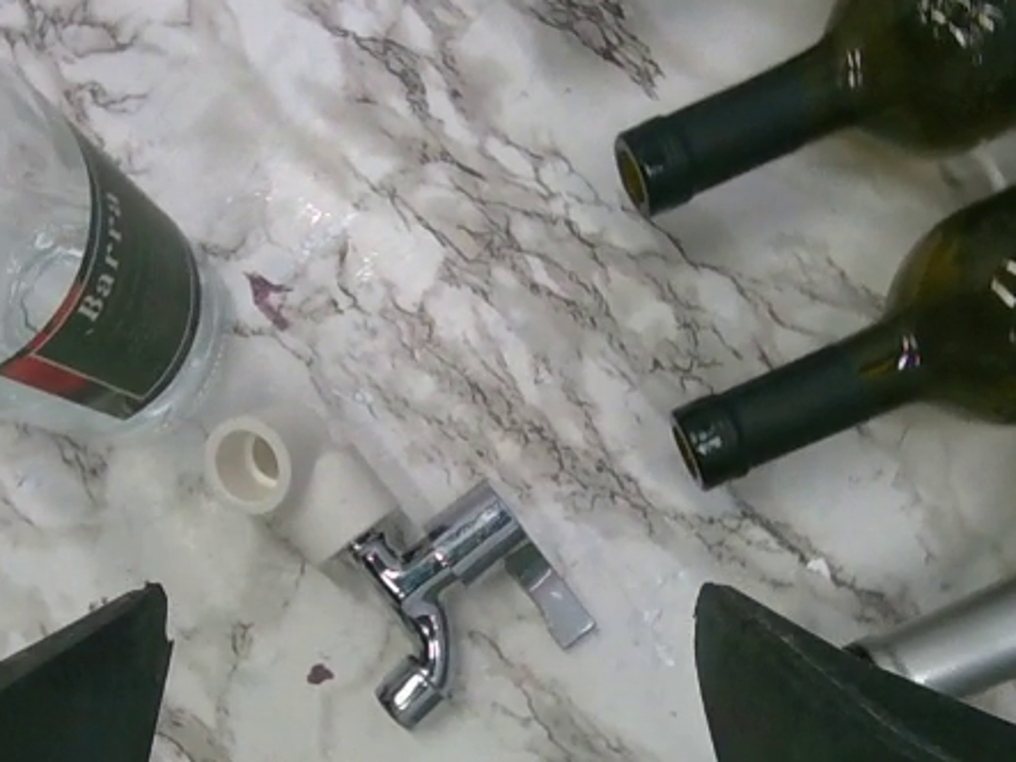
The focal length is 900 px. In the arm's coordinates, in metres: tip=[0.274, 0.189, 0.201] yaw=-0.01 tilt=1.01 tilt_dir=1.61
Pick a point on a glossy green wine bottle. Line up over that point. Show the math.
Glossy green wine bottle: at (957, 37)
Where the gripper would land: (493, 616)
Error right in the picture ≈ 0.148 m
Error up in the picture ≈ 0.171 m
Picture right, in the arm's axes = (cos(yaw), sin(yaw)) = (cos(-0.01), sin(-0.01)) = (1.000, -0.010)
Picture up, in the arm's axes = (-sin(yaw), cos(yaw)) = (0.010, 1.000)
Move = error right · picture right + error up · picture up = 0.148 · (1.000, -0.010) + 0.171 · (0.010, 1.000) = (0.150, 0.170) m
New position = tip + move = (0.274, 0.189) + (0.150, 0.170) = (0.424, 0.359) m
Length of the move = √(0.150² + 0.170²) = 0.227 m
Already lined up (within 0.02 m)? 0.227 ≥ 0.02, so no
